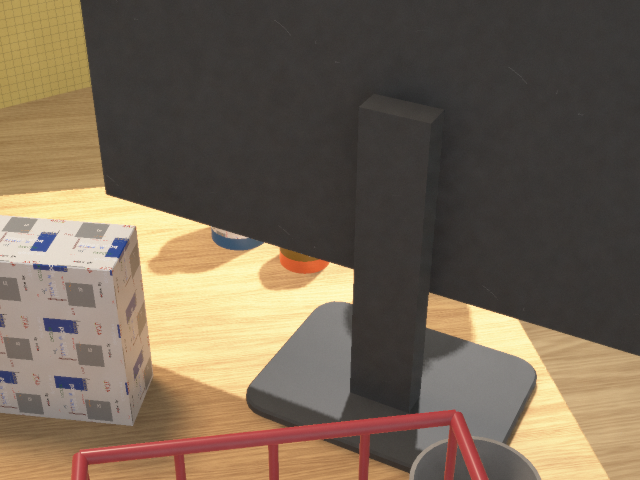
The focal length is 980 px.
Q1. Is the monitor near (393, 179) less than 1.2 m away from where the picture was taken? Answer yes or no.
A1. yes

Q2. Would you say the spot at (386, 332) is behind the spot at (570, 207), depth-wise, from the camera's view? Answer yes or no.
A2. yes

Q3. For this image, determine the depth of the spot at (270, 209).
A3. 0.815 m

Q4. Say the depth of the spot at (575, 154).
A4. 0.660 m

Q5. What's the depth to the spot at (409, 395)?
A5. 0.808 m

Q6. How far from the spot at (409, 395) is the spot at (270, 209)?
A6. 0.193 m

